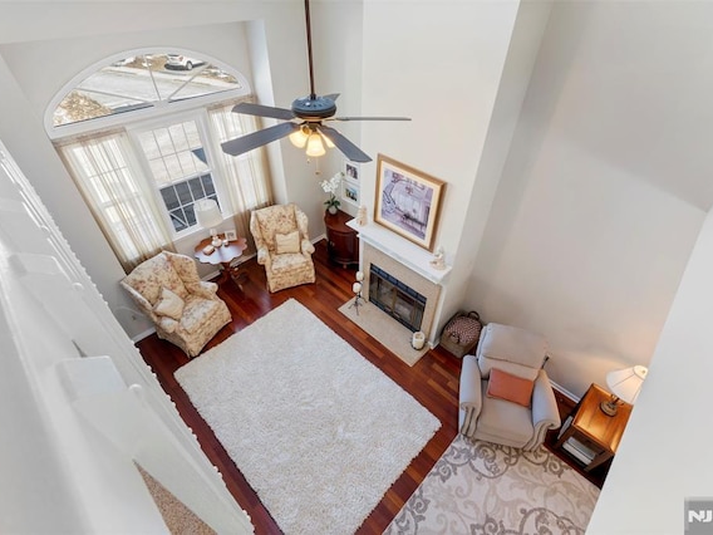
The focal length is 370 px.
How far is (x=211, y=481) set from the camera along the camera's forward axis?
3.61ft

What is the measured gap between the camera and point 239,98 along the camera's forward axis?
4412 millimetres

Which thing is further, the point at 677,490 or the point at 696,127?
the point at 696,127

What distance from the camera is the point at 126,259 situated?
14.1 feet

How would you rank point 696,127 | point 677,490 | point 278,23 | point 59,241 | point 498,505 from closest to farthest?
point 677,490 → point 59,241 → point 696,127 → point 498,505 → point 278,23

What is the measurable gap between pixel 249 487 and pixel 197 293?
2322 mm

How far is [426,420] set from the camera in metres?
3.81

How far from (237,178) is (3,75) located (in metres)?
2.42

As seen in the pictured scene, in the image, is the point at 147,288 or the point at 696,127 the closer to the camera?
the point at 696,127

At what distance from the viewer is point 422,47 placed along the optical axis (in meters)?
2.82

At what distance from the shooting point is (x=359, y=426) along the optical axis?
12.3ft

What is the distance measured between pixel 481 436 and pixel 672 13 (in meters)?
3.51

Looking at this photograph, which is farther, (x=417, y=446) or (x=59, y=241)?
(x=417, y=446)

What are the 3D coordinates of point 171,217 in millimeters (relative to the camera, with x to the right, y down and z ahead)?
(-2354, -631, 4706)

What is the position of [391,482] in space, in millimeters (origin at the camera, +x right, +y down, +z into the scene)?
(319, 1983, 3372)

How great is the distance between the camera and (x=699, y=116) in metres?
2.31

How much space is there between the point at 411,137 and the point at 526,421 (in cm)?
283

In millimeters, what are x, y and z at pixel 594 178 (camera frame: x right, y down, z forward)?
(1907, -709, 2905)

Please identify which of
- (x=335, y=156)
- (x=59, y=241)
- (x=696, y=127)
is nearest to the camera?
(x=59, y=241)

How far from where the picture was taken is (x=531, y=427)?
11.0 feet

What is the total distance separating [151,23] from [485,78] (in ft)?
9.40

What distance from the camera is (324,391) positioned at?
13.3 feet

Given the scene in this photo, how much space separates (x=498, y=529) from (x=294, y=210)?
425 centimetres
